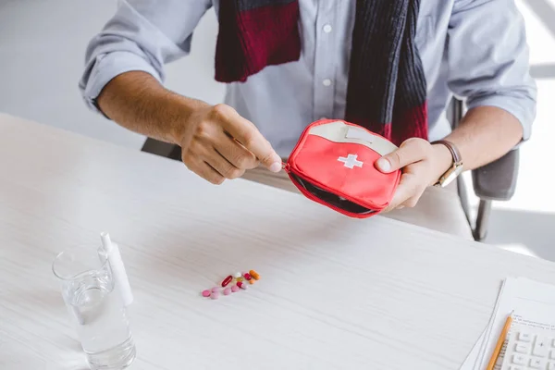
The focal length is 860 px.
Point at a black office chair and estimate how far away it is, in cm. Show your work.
Location: (482, 178)
Edges: (143, 145), (515, 184)
Apparent span = sqrt((515 - 143)^2 + (184 - 145)^2) = 374 px
Physical span ≈ 54.1 cm
Depth = focal length * physical span / apparent span = 860 * 54.1 / 374 = 124.4 cm
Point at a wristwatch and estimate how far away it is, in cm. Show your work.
Location: (454, 166)
Edges: (448, 184), (450, 142)
Apparent span = sqrt((450 - 448)^2 + (184 - 142)^2) = 42 px
Physical span ≈ 6.0 cm
Depth = focal length * physical span / apparent span = 860 * 6.0 / 42 = 122.9 cm
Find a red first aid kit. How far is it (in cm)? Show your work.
Location: (342, 167)
Edges: (299, 141), (392, 197)
Apparent span = sqrt((392 - 299)^2 + (197 - 141)^2) = 109 px
Physical span ≈ 13.4 cm
Depth = focal length * physical span / apparent span = 860 * 13.4 / 109 = 105.7 cm
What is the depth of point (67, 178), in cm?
119.2
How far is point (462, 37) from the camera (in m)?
1.31
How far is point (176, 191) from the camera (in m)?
1.16
